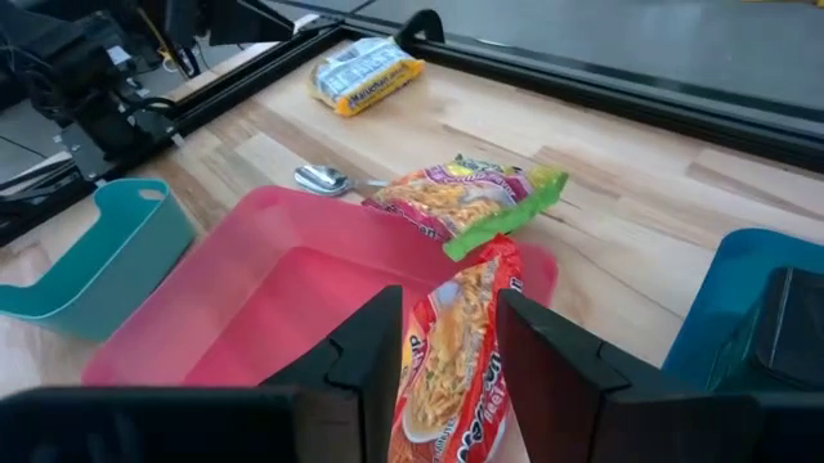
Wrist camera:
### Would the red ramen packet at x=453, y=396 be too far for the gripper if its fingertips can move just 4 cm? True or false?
True

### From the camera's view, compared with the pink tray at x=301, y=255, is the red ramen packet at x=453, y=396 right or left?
Right

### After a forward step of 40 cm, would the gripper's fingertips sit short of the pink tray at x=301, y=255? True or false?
False

